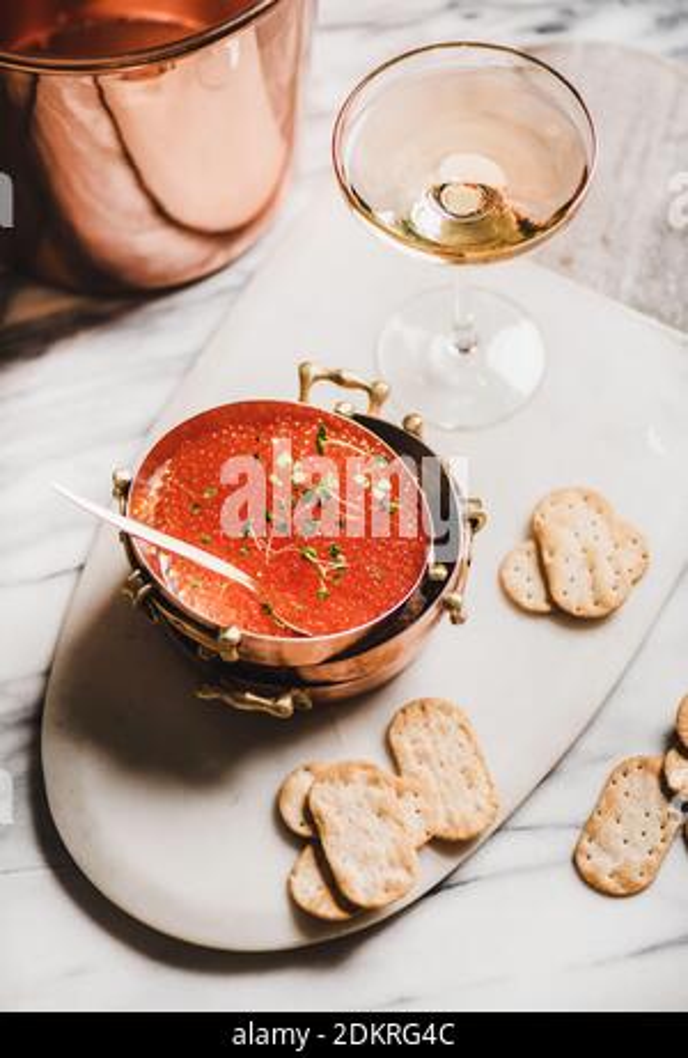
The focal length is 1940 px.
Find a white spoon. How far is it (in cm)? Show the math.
Pixel: (177, 549)
Endpoints: (53, 483), (310, 634)
Apparent span = sqrt((310 - 53)^2 + (634 - 483)^2) = 298 px
Physical span: about 11.1 cm
Distance from the camera = focal length * physical span / apparent span = 1940 * 11.1 / 298 = 72.3 cm
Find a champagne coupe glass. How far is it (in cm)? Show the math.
Pixel: (462, 212)
Endpoints: (462, 428), (466, 42)
Apparent span = sqrt((466 - 462)^2 + (428 - 42)^2) = 386 px
Physical span: about 16.0 cm
Distance from the camera = focal length * physical span / apparent span = 1940 * 16.0 / 386 = 80.4 cm
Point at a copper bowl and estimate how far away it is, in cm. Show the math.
Pixel: (326, 657)
Endpoints: (202, 689), (464, 496)
Apparent span = sqrt((464 - 202)^2 + (689 - 496)^2) = 325 px
Physical span: about 12.4 cm
Distance from the camera = focal length * physical span / apparent span = 1940 * 12.4 / 325 = 74.0 cm
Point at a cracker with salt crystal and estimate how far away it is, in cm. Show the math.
Pixel: (363, 834)
Endpoints: (340, 765), (388, 903)
Apparent span = sqrt((388 - 340)^2 + (903 - 765)^2) = 146 px
Physical span: about 5.6 cm
Distance from the camera = focal length * physical span / apparent span = 1940 * 5.6 / 146 = 74.4 cm
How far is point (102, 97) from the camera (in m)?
0.761
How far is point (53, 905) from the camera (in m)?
0.762
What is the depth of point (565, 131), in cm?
79.7
